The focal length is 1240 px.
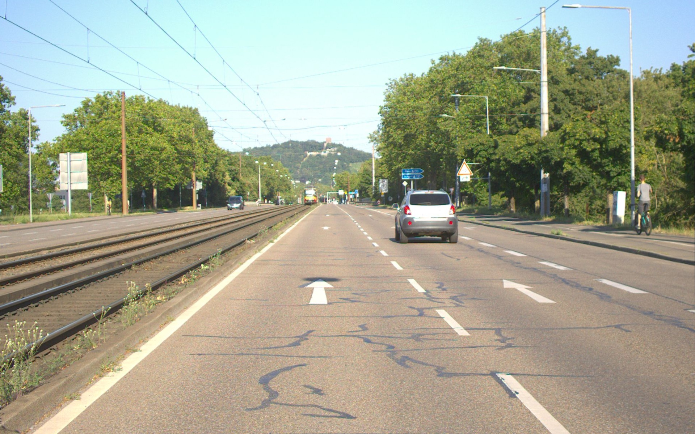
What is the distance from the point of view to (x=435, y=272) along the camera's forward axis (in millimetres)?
23575

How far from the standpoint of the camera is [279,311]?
15719 millimetres

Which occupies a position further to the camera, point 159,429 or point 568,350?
point 568,350

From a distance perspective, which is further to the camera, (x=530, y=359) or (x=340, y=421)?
(x=530, y=359)

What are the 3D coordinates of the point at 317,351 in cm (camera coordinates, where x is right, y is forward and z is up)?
(-26, 1183, -132)

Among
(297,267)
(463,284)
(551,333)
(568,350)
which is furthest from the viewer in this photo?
(297,267)

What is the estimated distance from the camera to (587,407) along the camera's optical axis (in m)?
8.86

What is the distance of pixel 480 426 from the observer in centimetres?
815

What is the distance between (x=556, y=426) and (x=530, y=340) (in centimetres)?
483

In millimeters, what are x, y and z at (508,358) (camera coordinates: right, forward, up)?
(1505, 11417, -1338)

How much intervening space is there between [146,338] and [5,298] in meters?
6.81

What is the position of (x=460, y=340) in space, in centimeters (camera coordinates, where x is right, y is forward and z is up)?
(119, 1286, -132)

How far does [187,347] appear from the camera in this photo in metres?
12.2

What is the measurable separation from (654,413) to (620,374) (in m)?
1.91

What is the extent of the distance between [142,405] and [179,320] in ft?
19.2

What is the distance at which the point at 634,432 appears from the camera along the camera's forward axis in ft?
25.9

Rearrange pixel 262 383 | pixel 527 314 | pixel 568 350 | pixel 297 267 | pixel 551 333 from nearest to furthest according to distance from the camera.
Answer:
pixel 262 383
pixel 568 350
pixel 551 333
pixel 527 314
pixel 297 267

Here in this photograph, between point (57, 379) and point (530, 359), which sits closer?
point (57, 379)

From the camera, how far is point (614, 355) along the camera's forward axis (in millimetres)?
11728

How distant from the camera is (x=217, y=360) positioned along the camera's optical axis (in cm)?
1144

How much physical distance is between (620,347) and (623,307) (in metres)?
4.26

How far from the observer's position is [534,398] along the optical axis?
9.28m

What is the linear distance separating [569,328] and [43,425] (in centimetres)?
749
